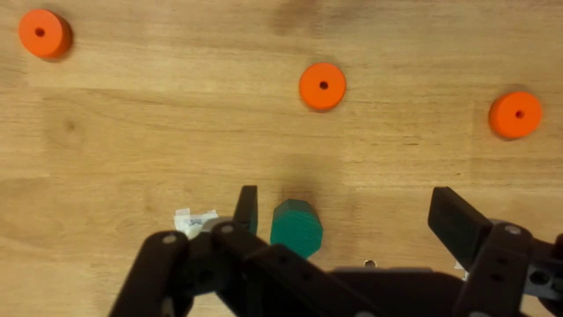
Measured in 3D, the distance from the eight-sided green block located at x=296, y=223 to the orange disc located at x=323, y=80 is 0.115 metres.
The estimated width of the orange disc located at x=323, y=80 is 0.037 metres.
